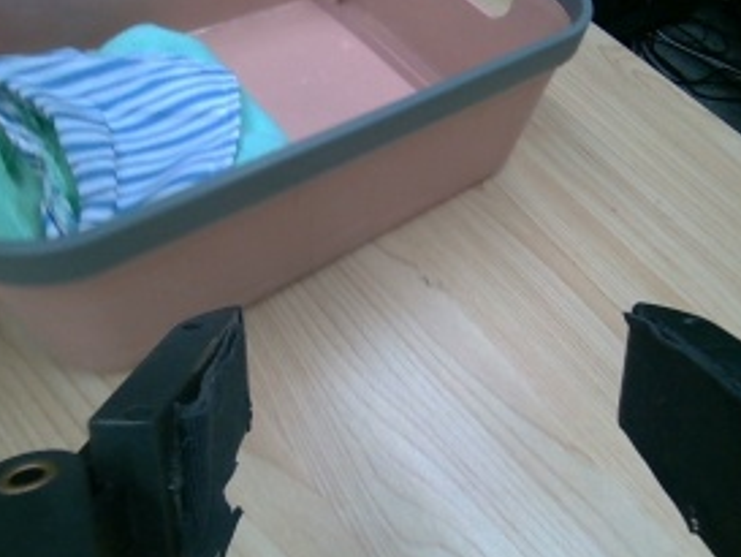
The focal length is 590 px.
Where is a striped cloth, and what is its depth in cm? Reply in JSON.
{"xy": [120, 123], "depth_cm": 25.7}
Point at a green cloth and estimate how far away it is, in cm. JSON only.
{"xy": [4, 180], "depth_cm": 25.6}
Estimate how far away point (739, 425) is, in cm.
7.0
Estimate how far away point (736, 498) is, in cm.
7.2
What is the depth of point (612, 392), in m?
0.26
